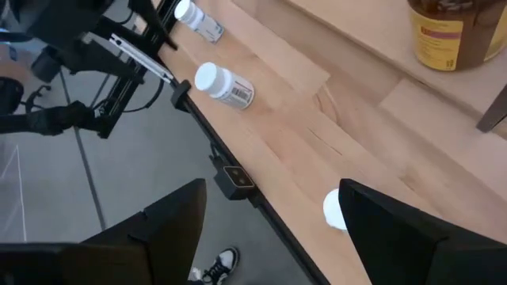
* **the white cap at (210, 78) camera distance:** 0.366 m
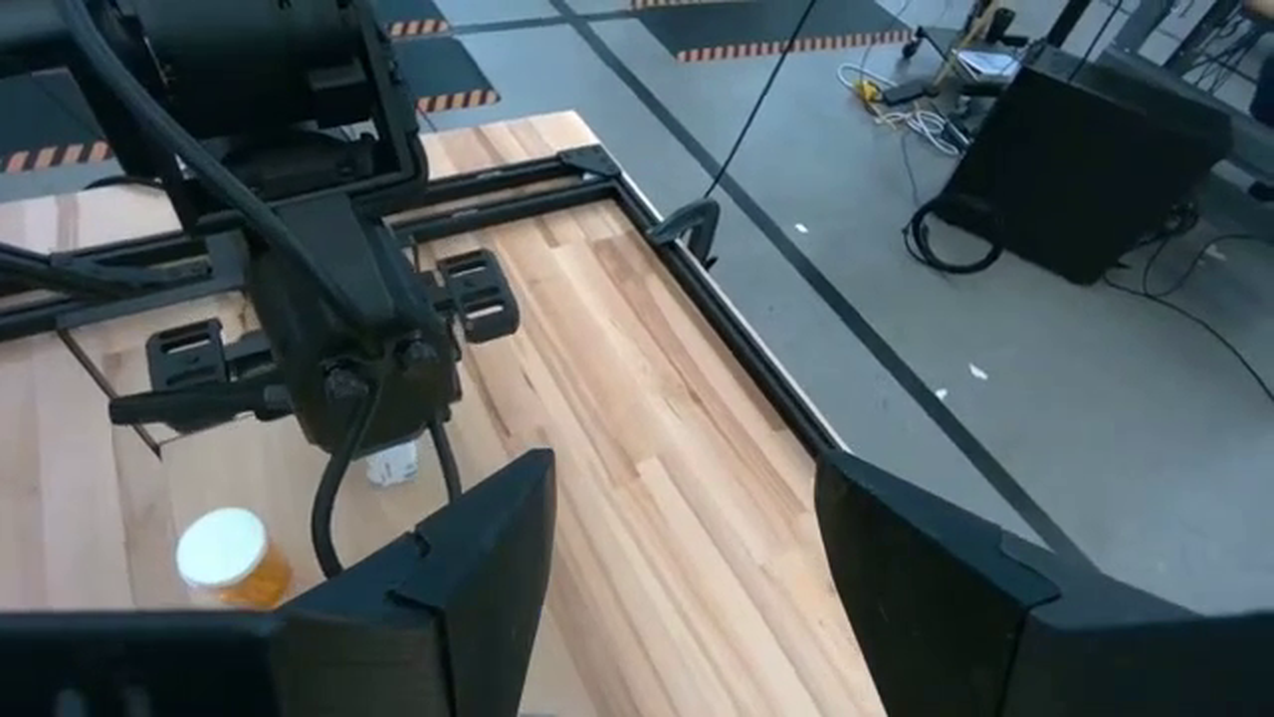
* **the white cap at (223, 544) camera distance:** 0.361 m
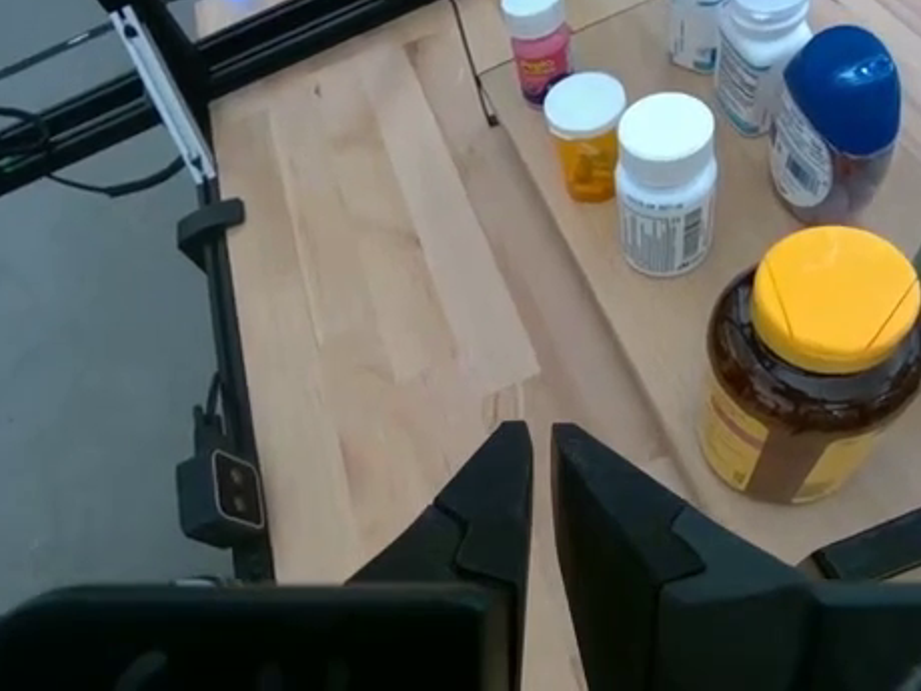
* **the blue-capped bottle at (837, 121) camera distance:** 0.297 m
